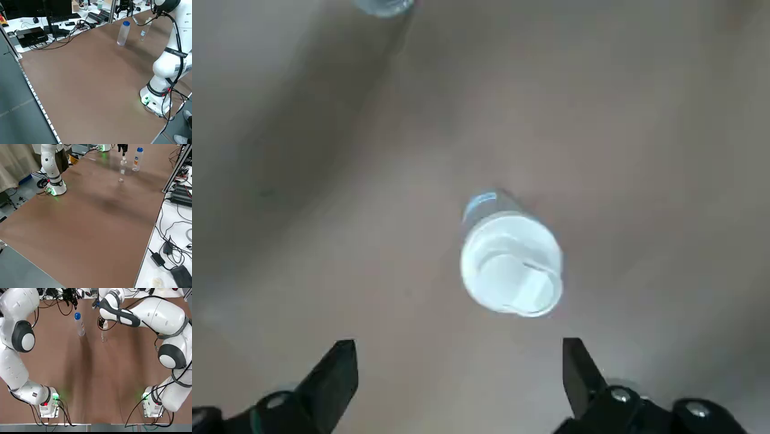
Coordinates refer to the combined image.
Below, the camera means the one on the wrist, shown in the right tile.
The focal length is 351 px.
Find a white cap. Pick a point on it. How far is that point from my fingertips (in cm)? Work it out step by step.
Where the fingertips would meet: pixel (463, 341), depth ≈ 15.6 cm
White cap: pixel (510, 263), depth ≈ 18.9 cm
Forward = object depth - fingertip depth = 18.9 - 15.6 = 3.3 cm
Right of the fingertips ≈ 2.4 cm
Down from the fingertips ≈ -3.0 cm
Distance = √(forward² + right² + down²) = √(3.3² + 2.4² + (-3.0)²) = 5.1 cm
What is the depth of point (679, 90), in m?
0.413
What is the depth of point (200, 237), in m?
0.420
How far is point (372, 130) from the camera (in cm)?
40.8
